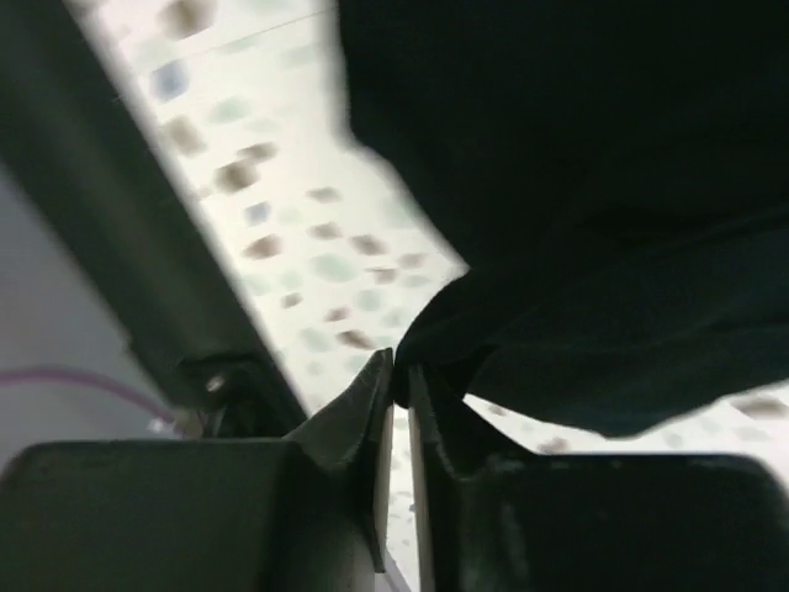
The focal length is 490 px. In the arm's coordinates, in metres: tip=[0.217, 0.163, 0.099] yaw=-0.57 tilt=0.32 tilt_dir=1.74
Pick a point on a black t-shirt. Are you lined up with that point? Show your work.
Black t-shirt: pixel (567, 185)
Spot straight below the gripper: (399, 362)
Offset right in the image ≈ 0.049 m
Offset up in the image ≈ 0.028 m
Image right, in the arm's axes = (cos(yaw), sin(yaw)) = (cos(-0.57), sin(-0.57)) = (0.842, -0.540)
Image up, in the arm's axes = (-sin(yaw), cos(yaw)) = (0.540, 0.842)
Move = offset right × image right + offset up × image up = 0.049 × (0.842, -0.540) + 0.028 × (0.540, 0.842) = (0.056, -0.003) m
Target = tip + move = (0.217, 0.163) + (0.056, -0.003) = (0.273, 0.160) m
Length of the move = √(0.056² + (-0.003)²) = 0.056 m
Lined up (within 0.02 m)? 0.056 ≥ 0.02, so no
